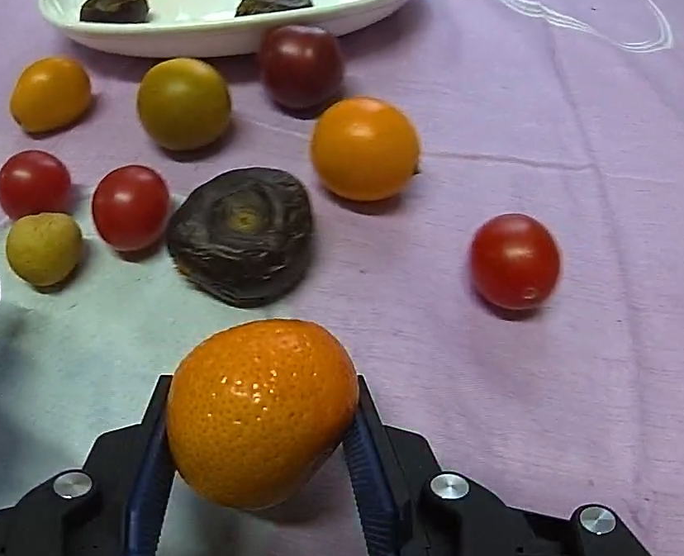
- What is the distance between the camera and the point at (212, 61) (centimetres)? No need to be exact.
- 24 cm
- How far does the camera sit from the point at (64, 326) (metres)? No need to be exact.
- 0.15 m
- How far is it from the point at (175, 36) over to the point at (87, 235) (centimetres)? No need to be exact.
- 10 cm
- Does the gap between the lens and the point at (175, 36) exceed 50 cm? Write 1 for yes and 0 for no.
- 0
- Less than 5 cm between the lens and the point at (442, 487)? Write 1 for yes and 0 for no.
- 0
